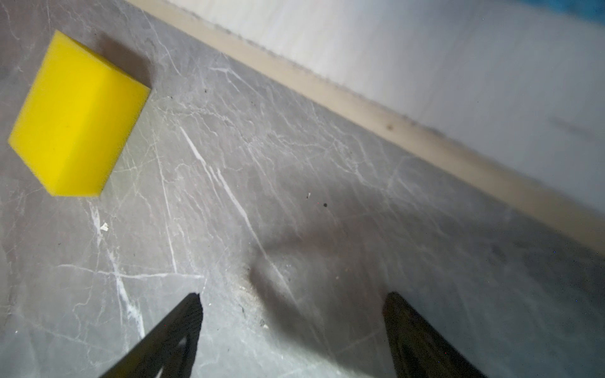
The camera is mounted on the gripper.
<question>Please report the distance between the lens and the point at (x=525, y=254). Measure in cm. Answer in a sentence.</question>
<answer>Its depth is about 8.5 centimeters.</answer>
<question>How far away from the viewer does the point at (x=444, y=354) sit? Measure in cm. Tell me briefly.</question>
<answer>Approximately 6.2 centimeters.</answer>
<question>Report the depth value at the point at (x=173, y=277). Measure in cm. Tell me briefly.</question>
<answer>About 13.4 centimeters.</answer>
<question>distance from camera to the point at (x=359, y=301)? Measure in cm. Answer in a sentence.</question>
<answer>I'd say 10.2 centimeters.</answer>
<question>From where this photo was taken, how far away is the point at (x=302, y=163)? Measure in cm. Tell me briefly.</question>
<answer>Maybe 11.5 centimeters.</answer>
